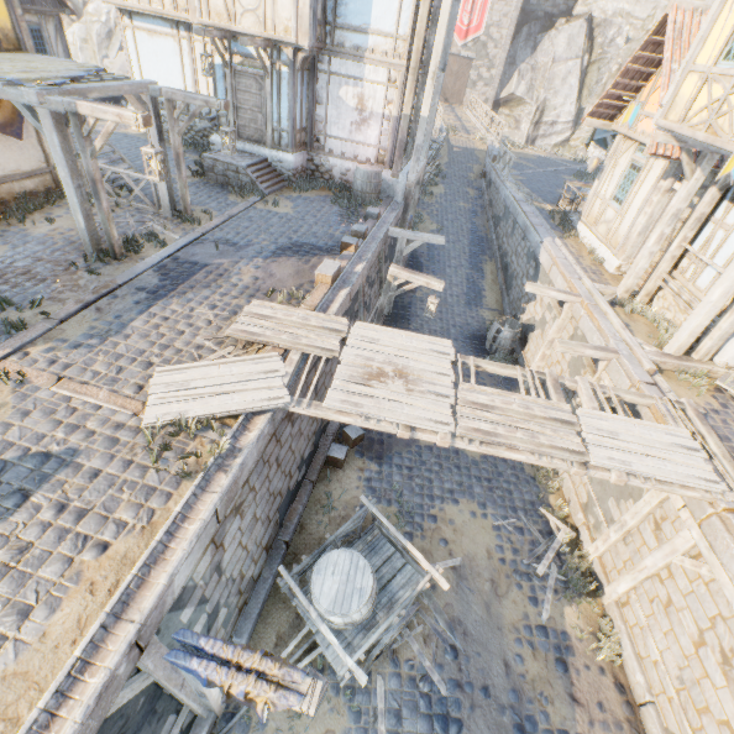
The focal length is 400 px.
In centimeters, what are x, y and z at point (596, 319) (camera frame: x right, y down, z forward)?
(572, -118, 982)

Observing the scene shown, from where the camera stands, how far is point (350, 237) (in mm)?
10750

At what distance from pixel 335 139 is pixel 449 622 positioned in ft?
49.0

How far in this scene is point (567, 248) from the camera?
13746mm

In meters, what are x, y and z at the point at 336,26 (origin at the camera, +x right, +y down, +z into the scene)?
(-0.92, -10.47, 12.47)

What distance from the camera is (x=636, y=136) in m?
12.2

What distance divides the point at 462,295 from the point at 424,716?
1373 centimetres

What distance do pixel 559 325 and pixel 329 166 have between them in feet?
32.5

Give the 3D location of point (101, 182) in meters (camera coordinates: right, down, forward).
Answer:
(-5.25, -3.65, 8.01)

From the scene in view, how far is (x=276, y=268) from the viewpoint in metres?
9.70

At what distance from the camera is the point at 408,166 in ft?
50.3

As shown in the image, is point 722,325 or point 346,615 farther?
point 722,325

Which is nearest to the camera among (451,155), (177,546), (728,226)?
(177,546)

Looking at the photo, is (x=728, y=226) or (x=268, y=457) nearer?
(x=268, y=457)

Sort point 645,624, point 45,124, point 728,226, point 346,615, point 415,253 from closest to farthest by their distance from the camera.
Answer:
point 346,615
point 645,624
point 45,124
point 728,226
point 415,253

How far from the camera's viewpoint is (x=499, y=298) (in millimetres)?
16679

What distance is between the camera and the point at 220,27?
12.5 m

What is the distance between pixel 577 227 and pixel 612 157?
240cm

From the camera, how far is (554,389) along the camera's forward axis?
285 inches

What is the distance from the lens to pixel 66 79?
25.0 ft

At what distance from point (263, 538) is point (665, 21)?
52.4 feet

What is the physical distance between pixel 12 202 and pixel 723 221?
16.9 metres

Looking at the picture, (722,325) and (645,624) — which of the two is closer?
(645,624)
